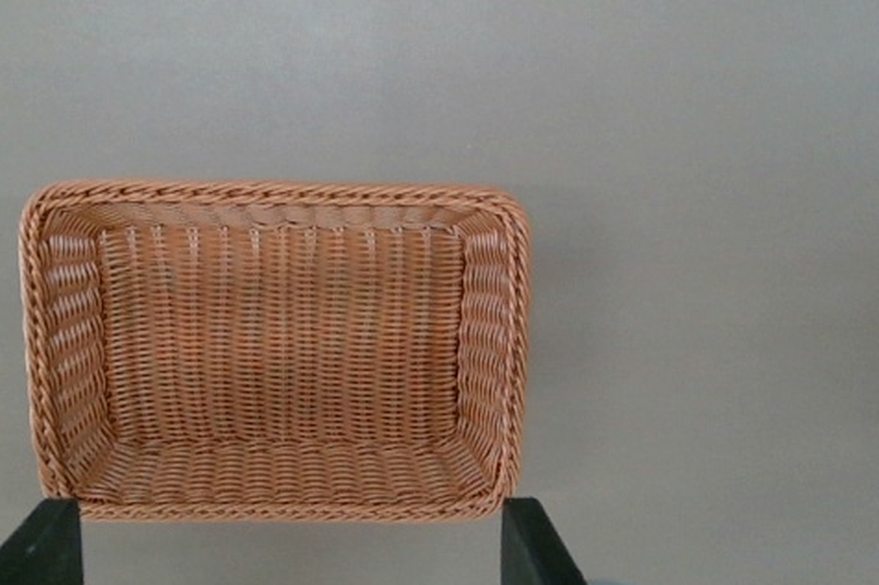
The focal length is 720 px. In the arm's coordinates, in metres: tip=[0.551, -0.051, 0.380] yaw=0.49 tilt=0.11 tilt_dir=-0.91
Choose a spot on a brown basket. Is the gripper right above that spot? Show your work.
Brown basket: pixel (255, 351)
Where the gripper would land: (314, 228)
Error right in the picture: about -0.048 m
Error up in the picture: about -0.094 m
Picture right, in the arm's axes = (cos(yaw), sin(yaw)) = (cos(0.49), sin(0.49)) = (0.882, 0.471)
Picture up, in the arm's axes = (-sin(yaw), cos(yaw)) = (-0.471, 0.882)
Move = error right * picture right + error up * picture up = -0.048 * (0.882, 0.471) + (-0.094) * (-0.471, 0.882) = (0.002, -0.106) m
Goal = tip + move = (0.551, -0.051) + (0.002, -0.106) = (0.553, -0.157) m
Distance to move = sqrt(0.002^2 + (-0.106)^2) = 0.106 m
Lined up (within 0.02 m)? 0.106 >= 0.02, so no
